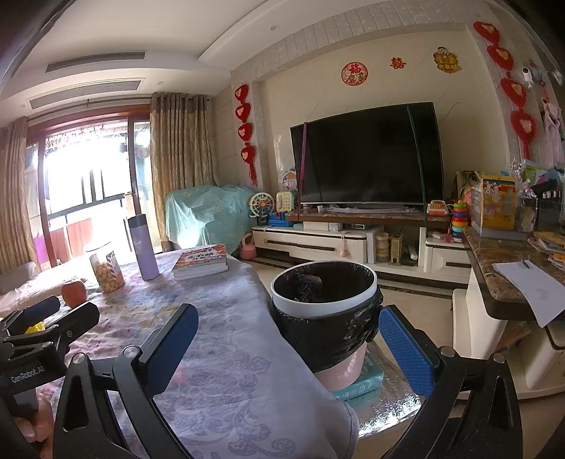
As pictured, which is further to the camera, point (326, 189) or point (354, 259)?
point (326, 189)

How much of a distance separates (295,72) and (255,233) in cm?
164.3

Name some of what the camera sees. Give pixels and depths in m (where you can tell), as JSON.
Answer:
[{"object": "trash bin", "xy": [325, 300]}, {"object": "teal book-like slab", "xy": [364, 383], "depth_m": 0.384}]

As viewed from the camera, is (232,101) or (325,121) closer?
(325,121)

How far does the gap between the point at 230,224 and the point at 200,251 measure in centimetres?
127.6

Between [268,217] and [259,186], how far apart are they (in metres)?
0.393

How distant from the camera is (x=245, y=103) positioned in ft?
6.447

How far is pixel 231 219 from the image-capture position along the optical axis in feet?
6.309

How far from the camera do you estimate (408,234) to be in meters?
1.335

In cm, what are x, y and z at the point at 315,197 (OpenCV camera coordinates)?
(23.3, -35.9, 170.1)

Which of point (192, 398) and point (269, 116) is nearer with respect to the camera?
point (192, 398)

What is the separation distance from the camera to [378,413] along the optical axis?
34.1 centimetres

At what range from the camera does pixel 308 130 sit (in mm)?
1555

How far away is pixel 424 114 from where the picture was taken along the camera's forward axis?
972 millimetres

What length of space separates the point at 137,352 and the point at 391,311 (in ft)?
0.367

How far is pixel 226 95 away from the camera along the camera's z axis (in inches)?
88.03

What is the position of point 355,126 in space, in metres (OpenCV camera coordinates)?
(0.475, -0.805, 1.304)

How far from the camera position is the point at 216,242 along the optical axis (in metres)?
1.813
